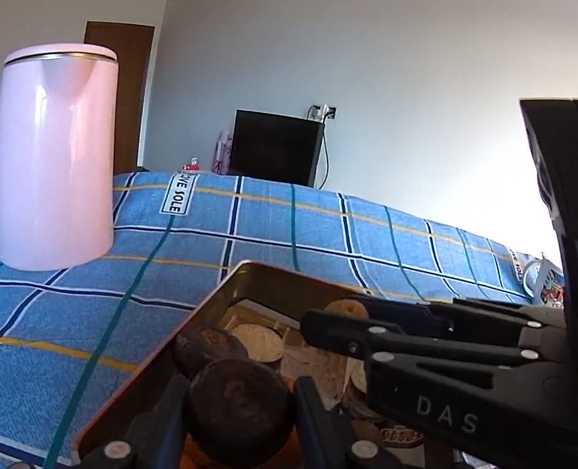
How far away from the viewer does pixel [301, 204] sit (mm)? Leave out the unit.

482

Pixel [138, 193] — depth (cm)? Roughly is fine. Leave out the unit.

43

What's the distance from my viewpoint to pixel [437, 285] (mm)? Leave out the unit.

440

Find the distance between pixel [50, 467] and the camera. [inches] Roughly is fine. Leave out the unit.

4

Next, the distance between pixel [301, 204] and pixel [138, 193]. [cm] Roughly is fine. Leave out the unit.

23

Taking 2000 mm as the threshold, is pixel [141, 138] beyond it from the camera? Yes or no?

Yes.

